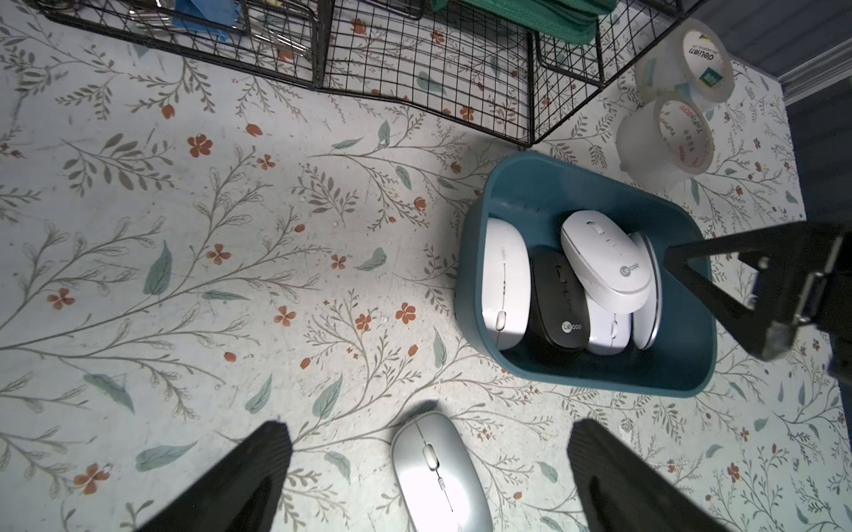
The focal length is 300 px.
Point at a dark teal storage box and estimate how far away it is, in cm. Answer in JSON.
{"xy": [537, 189], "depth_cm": 27.4}
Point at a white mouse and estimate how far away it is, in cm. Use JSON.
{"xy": [610, 267], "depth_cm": 26.0}
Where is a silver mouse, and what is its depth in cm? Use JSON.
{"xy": [433, 466], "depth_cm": 21.7}
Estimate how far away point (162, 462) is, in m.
0.187
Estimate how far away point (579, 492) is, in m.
0.090
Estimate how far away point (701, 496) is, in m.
0.317
